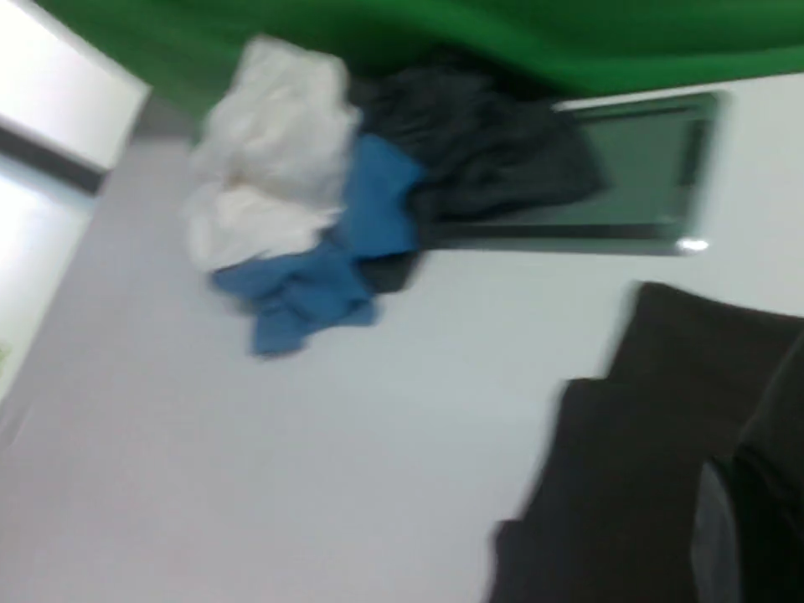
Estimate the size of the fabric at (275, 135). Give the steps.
Actual span ≈ 17.7 cm
Edge pixels: (251, 258), (293, 46)
Span in the image = √((293 - 251)² + (258 - 46)²) = 216 px
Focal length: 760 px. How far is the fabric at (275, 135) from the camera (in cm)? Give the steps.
Distance from the camera = focal length · actual span / span in the image = 760 · 17.7 / 216 = 62.3 cm
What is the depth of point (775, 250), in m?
0.43
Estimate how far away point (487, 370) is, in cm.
52.2
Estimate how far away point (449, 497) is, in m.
0.50
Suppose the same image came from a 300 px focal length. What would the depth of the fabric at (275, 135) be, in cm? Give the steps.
Distance from the camera = focal length · actual span / span in the image = 300 · 17.7 / 216 = 24.6 cm
